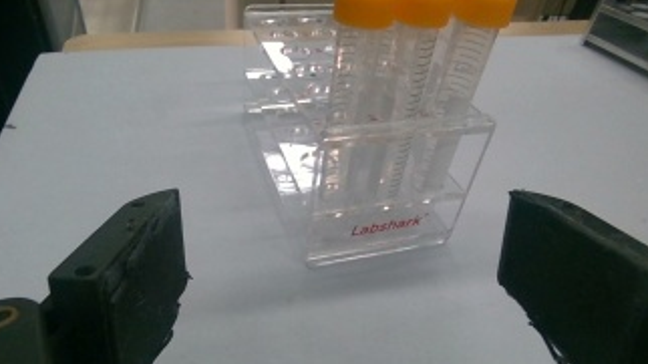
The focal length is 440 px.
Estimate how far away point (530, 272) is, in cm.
9.1
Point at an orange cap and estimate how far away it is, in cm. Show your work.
Location: (365, 3)
Edge pixels: (334, 2), (392, 6)
Span in the image = sqrt((392 - 334)^2 + (6 - 2)^2) = 58 px
Physical span: about 2.0 cm
Distance from the camera = focal length * physical span / span in the image = 440 * 2.0 / 58 = 15.2 cm
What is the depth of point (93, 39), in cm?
45.9
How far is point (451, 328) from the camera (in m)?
0.191
